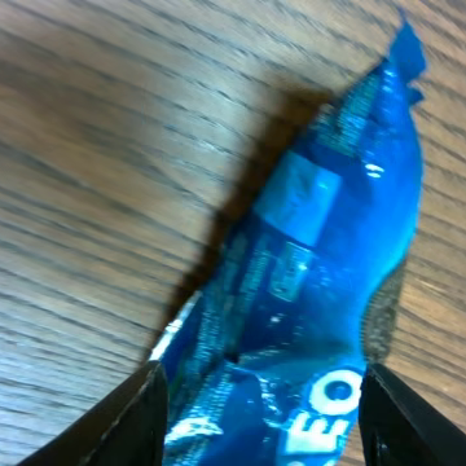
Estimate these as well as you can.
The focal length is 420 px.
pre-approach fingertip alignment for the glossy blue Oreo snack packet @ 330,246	18 millimetres right, then 22 millimetres up
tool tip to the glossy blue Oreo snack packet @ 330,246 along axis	27 millimetres
